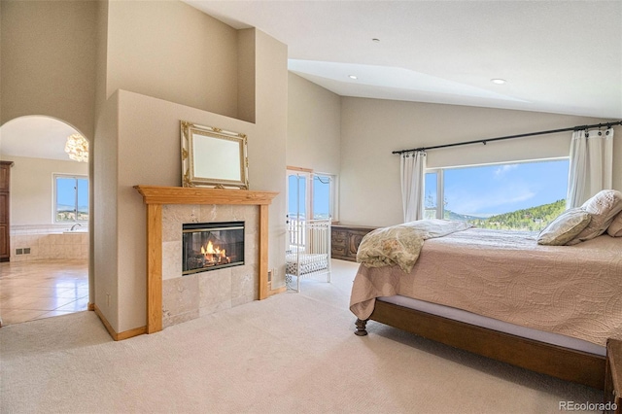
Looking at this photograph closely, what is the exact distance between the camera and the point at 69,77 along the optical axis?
324cm

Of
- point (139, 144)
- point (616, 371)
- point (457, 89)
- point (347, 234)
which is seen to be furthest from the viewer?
point (347, 234)

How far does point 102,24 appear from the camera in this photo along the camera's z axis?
10.2 ft

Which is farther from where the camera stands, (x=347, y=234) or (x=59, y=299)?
(x=347, y=234)

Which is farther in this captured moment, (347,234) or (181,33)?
(347,234)

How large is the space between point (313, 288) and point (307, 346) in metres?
1.79

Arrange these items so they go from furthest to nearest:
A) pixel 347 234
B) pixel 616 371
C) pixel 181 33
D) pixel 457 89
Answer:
pixel 347 234 > pixel 457 89 > pixel 181 33 > pixel 616 371

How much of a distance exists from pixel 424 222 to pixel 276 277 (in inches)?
82.2

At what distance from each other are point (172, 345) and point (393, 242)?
2.13 m

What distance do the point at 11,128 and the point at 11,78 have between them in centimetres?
371

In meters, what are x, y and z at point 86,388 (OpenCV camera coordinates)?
(-1.50, 1.20, 1.95)

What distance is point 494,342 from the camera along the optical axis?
81.8 inches

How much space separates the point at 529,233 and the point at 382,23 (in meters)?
2.68

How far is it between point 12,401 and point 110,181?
179cm

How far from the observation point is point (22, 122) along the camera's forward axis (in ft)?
18.1

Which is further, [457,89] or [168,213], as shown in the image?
[457,89]

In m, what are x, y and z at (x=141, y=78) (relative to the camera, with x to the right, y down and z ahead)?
(-1.85, -1.41, 3.20)

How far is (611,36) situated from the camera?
191 centimetres

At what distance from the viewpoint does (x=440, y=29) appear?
2484mm

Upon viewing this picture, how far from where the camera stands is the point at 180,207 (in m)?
3.05

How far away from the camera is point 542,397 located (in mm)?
1868

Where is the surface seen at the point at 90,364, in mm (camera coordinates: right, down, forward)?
(-1685, 1209, 2244)

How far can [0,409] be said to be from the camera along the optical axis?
173 centimetres
